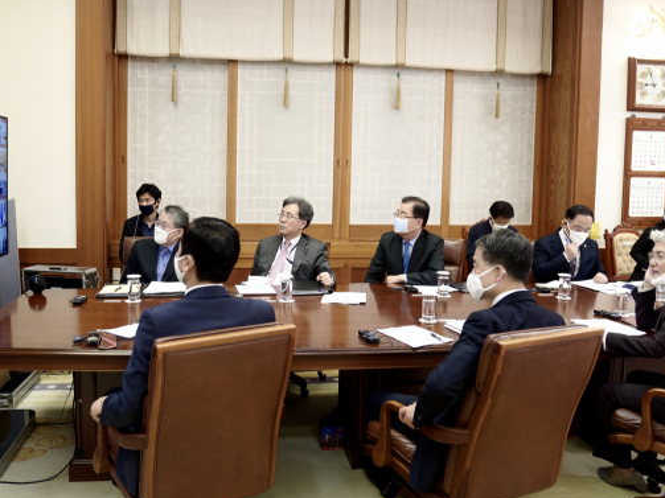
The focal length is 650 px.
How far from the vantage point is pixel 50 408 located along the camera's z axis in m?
3.77

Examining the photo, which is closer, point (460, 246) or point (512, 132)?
point (460, 246)

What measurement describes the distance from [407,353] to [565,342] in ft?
2.26

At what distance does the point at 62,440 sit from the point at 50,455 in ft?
0.58

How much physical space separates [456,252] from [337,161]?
1.77 metres

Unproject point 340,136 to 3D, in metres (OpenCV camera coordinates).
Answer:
(0.07, -1.03, 5.94)

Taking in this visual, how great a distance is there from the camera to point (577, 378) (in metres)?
2.23

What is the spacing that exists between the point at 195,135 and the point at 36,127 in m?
1.30

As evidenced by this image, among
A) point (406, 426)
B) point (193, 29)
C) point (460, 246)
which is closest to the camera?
point (406, 426)

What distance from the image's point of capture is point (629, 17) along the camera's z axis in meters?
6.01

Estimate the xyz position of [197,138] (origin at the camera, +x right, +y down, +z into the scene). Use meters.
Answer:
(-1.20, -0.99, 5.78)

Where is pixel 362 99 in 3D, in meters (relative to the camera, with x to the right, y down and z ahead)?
(0.28, -1.37, 5.96)

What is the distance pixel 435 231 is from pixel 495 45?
5.96 feet

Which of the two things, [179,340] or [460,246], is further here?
[460,246]

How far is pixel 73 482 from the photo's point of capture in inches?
115

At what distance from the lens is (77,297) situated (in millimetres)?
3347

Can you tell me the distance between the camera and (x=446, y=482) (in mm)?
2193

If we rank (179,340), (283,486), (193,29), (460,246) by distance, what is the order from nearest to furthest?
1. (179,340)
2. (283,486)
3. (460,246)
4. (193,29)

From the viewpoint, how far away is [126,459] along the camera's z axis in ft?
6.93

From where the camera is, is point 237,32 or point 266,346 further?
point 237,32

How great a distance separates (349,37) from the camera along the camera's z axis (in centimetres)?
581

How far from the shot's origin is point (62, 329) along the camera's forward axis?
2780 mm

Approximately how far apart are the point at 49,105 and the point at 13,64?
41cm
